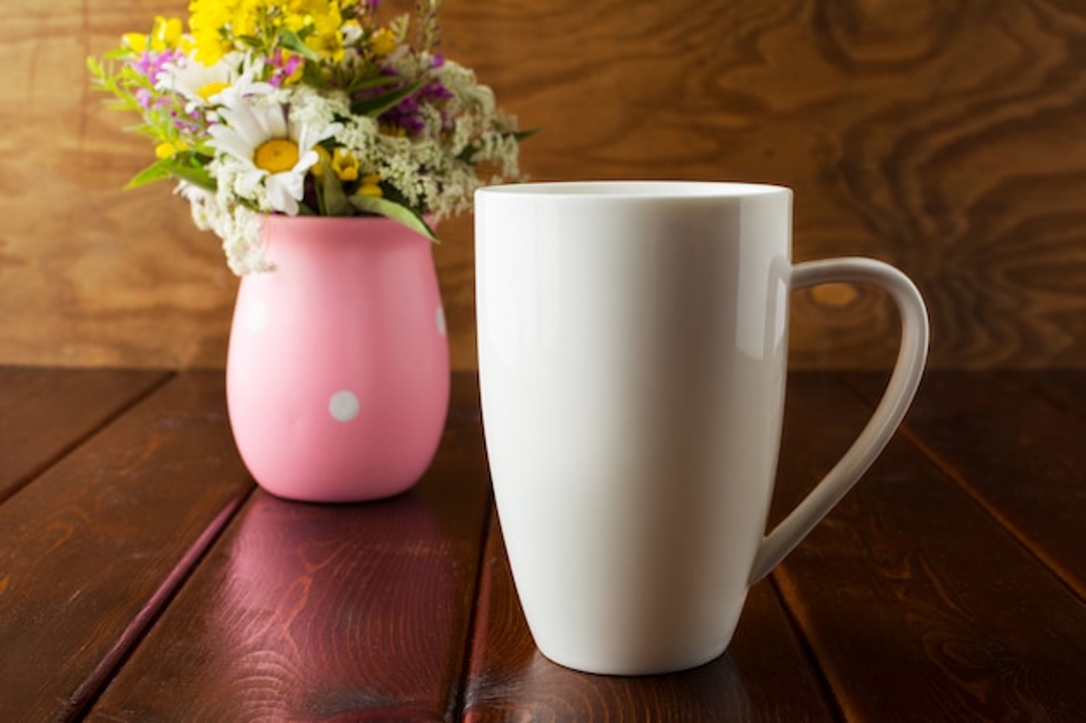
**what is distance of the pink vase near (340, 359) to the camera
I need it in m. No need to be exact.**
0.73

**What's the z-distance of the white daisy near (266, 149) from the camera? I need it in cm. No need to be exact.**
71

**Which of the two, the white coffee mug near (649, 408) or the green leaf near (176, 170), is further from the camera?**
green leaf

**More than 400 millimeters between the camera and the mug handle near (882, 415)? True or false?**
true

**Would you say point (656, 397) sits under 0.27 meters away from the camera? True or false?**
false

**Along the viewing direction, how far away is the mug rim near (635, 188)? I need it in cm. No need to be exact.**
62

